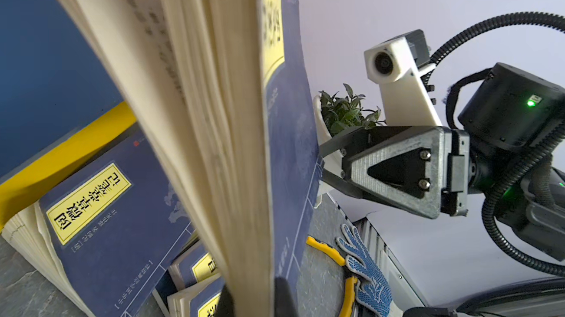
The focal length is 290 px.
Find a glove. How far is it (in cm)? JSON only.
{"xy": [374, 295], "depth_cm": 56.8}
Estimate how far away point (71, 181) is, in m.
0.28
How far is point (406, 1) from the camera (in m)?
0.54
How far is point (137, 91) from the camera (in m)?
0.06
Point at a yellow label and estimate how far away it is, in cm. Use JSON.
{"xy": [82, 205], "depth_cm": 28.0}
